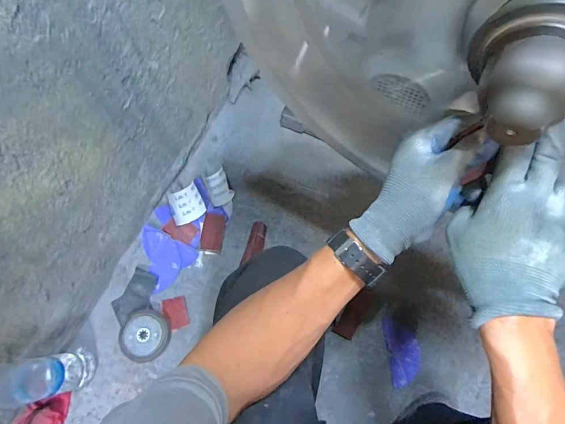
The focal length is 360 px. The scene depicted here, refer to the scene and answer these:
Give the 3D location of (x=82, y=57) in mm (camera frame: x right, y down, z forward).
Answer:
(-293, -227, 540)

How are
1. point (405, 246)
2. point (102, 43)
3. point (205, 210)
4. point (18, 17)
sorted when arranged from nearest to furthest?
point (405, 246)
point (18, 17)
point (102, 43)
point (205, 210)

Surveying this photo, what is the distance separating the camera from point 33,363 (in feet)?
2.249

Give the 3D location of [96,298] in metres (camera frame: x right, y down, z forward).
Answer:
(-0.417, 0.195, 0.830)

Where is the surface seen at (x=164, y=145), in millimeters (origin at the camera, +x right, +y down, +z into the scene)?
(-269, -153, 836)

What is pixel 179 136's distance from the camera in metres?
0.877

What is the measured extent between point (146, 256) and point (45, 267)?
23.8 cm

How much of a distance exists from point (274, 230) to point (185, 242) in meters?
0.220

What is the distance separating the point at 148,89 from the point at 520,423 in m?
0.736

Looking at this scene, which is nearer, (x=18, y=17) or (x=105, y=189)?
(x=18, y=17)

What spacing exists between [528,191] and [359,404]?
25.93 inches

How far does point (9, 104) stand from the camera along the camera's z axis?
0.475 m

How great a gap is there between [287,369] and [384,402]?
0.534 m

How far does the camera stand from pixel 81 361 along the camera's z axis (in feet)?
2.590

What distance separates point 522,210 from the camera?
0.288 metres

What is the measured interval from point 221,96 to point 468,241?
2.667 feet

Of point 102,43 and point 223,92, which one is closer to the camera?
point 102,43

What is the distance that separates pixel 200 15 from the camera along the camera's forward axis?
74.8cm

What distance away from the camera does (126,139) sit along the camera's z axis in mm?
711

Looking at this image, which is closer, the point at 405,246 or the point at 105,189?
the point at 405,246

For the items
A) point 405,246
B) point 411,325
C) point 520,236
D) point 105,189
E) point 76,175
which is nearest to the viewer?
point 520,236

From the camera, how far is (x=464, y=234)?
1.050 ft

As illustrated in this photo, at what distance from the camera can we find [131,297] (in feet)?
2.797
